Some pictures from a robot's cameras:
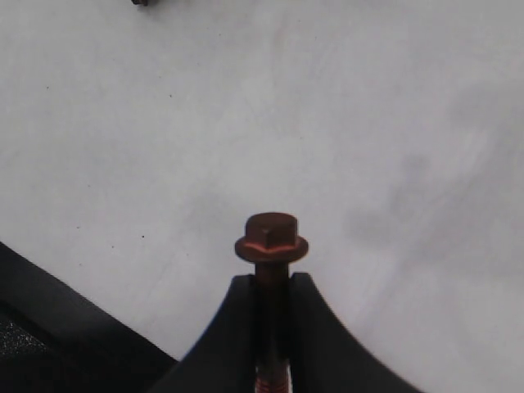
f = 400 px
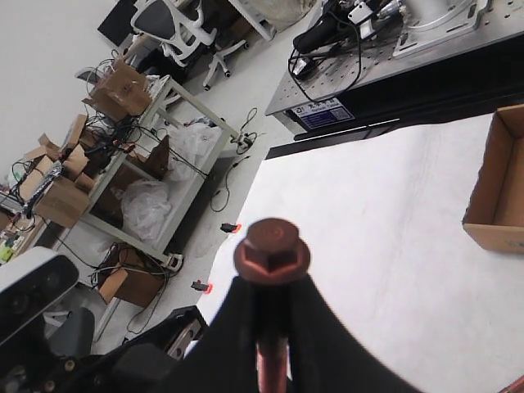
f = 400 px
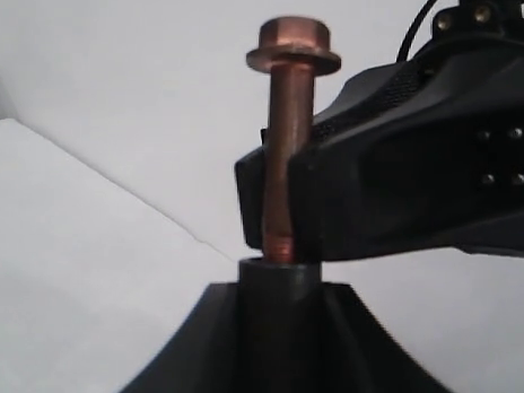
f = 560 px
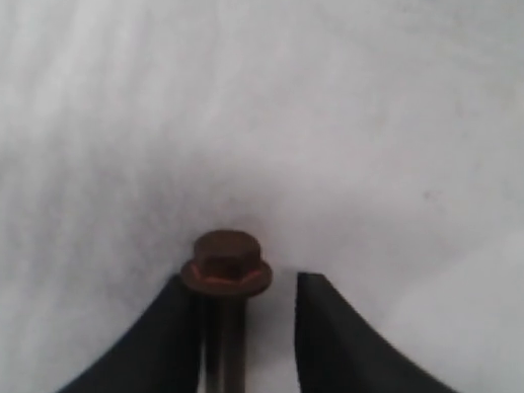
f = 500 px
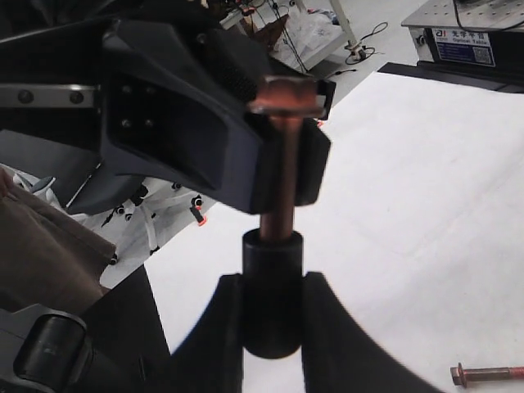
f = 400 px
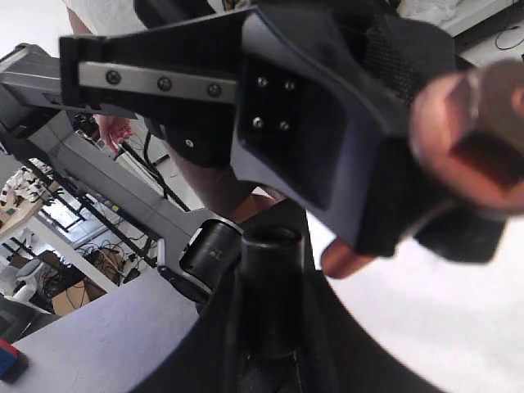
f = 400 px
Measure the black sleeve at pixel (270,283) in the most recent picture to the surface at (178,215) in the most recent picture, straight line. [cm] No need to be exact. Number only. 38
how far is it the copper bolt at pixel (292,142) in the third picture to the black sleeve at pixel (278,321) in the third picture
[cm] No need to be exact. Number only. 4
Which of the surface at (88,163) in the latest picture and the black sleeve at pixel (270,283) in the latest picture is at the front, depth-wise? black sleeve at pixel (270,283) in the latest picture
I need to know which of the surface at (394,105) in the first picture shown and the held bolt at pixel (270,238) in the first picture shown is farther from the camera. surface at (394,105) in the first picture shown
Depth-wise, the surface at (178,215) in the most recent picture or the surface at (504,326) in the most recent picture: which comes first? surface at (504,326) in the most recent picture
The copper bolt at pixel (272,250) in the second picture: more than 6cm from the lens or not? Yes
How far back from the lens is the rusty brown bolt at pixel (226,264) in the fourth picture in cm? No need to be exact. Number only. 10
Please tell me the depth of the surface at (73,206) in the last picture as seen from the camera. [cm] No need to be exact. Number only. 361
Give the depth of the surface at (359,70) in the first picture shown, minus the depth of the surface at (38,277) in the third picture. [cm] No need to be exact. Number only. -24
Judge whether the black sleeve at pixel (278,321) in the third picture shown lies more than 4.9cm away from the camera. Yes
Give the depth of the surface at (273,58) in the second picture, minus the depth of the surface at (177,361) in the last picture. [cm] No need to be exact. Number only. 313
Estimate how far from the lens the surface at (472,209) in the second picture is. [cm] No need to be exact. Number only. 41
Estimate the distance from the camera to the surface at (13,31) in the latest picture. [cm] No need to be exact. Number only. 238
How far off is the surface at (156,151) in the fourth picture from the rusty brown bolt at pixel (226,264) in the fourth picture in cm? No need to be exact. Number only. 3
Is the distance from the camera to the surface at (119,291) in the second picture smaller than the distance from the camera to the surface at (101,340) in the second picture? Yes
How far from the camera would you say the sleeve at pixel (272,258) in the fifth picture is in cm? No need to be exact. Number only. 10
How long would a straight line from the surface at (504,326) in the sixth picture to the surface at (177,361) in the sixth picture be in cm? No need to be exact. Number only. 40
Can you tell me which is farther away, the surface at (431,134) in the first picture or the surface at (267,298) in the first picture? surface at (431,134) in the first picture
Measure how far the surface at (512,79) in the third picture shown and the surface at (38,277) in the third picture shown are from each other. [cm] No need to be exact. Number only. 50
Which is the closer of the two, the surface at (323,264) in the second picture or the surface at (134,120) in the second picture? surface at (323,264) in the second picture
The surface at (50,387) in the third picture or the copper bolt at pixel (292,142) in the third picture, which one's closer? copper bolt at pixel (292,142) in the third picture
